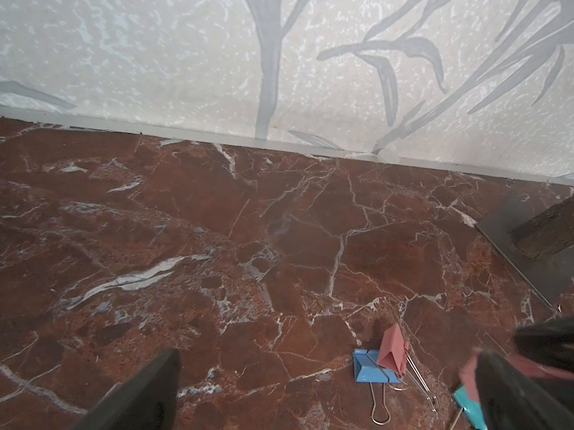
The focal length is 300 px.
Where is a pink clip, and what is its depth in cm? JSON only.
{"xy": [394, 345], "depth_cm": 29.7}
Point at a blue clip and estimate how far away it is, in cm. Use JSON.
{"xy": [370, 373], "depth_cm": 29.7}
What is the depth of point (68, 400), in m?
0.23
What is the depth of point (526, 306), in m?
0.42
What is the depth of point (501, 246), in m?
0.47
